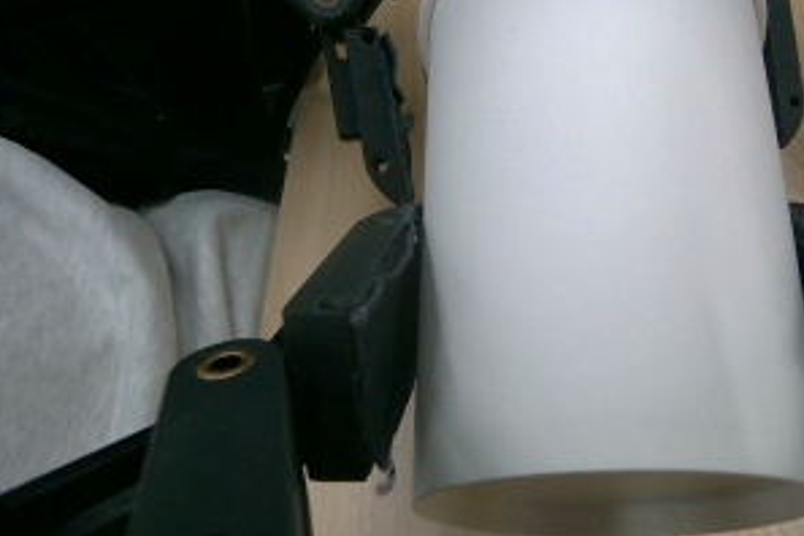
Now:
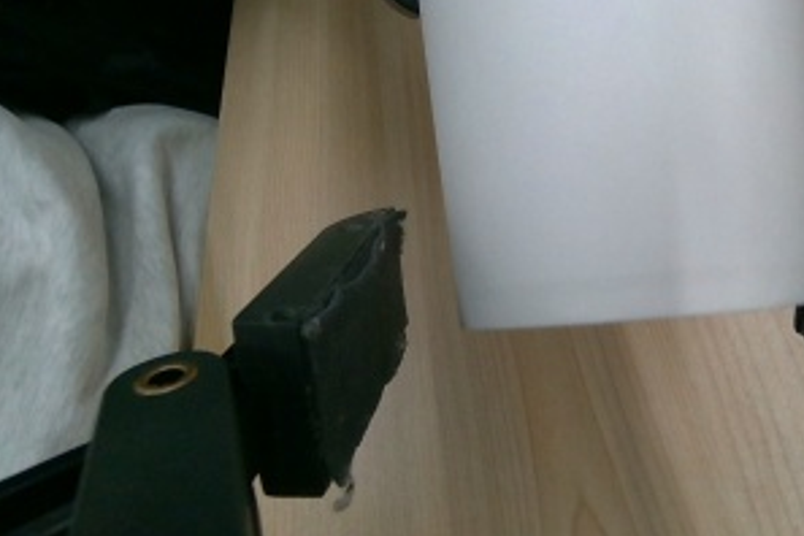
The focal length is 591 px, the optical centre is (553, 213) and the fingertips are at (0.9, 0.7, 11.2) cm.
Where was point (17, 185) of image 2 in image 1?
[106, 262]
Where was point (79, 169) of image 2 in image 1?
[154, 249]
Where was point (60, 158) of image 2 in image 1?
[140, 239]
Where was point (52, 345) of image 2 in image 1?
[132, 400]
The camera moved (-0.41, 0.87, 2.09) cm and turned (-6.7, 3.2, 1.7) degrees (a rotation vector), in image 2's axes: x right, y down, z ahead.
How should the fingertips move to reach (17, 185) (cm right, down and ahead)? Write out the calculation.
Match in image 1: (106, 262)
Lens distortion: small
Without the rotation = (106, 262) rotated by (6.7, -3.2, -1.7) degrees = (55, 208)
Parallax in x = 55 - 17 = 38 px
Pixels from centre = 55 - 553 = -498 px
Depth = (focal length × move right - pixels from centre × move ahead) / parallax = (591 × (-0.41) - (-498) × 2.09) / 38 = (-242.31 - (-1040.82)) / 38 = 798.51 / 38 = 21.0 cm
Right of the camera ≈ -19.3 cm
Down from the camera ≈ -1.0 cm
From the fingertips = (right, down, depth) - fingertips = (-19.3, -1.0, 21.0) - (0.9, 0.7, 11.2) = (-20.2, -1.7, 9.8) cm
If I closed now, would that point be between the fingertips? no
